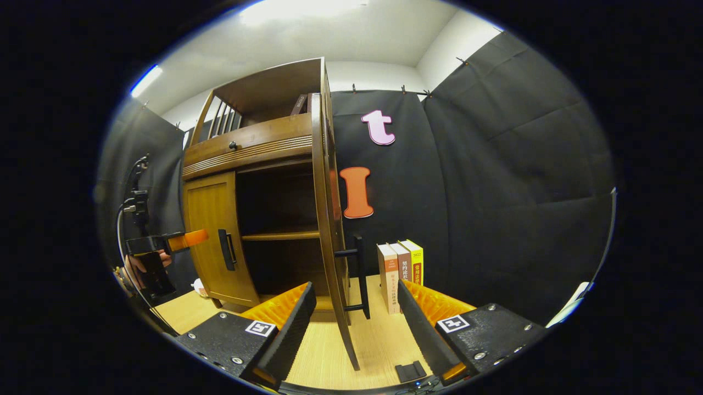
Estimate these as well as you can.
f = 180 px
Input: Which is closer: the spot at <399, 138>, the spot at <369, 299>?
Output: the spot at <369, 299>
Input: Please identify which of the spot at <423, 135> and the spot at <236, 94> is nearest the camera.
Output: the spot at <236, 94>
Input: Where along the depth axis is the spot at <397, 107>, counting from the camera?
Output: 42.9 in
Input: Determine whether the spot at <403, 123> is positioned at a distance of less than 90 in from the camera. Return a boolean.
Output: true
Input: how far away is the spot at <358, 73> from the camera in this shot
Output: 46.2 in
